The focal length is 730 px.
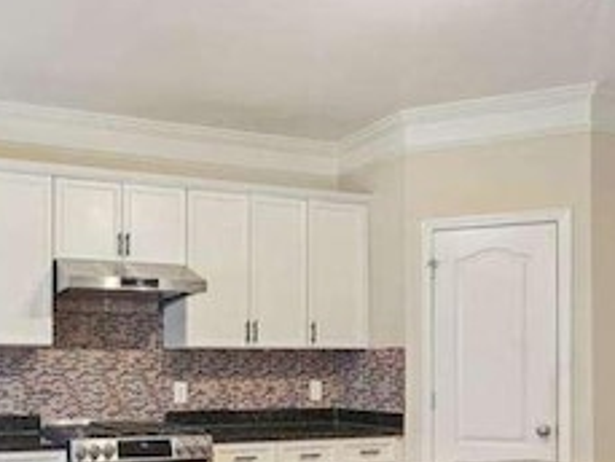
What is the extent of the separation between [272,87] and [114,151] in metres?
0.96

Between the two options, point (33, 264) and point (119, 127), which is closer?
point (33, 264)

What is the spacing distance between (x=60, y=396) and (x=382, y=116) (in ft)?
7.89

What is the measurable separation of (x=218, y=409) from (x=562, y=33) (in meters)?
2.46

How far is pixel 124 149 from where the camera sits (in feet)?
13.8

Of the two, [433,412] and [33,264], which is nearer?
[33,264]

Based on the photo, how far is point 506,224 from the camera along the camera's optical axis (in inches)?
171

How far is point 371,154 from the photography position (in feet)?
15.6

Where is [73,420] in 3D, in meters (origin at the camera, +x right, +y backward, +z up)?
(-1.26, -3.70, -1.02)

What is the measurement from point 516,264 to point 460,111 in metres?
0.87

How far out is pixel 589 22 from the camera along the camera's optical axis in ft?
11.9

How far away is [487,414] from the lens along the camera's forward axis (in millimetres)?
4190

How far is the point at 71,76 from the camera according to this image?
3.52 meters

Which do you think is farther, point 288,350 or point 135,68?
point 288,350

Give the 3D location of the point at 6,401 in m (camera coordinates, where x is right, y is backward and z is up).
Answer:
(-1.58, -3.53, -0.88)

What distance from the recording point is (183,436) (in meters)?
3.47

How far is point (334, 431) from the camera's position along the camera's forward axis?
4.32 m

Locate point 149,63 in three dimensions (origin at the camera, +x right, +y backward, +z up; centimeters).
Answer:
(-75, -348, 76)

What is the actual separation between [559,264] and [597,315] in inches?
12.4

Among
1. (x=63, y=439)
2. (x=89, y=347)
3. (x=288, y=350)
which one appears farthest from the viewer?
(x=288, y=350)

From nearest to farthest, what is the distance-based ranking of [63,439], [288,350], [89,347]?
[63,439] → [89,347] → [288,350]

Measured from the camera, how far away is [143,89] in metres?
3.79

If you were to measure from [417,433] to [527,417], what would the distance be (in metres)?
0.55
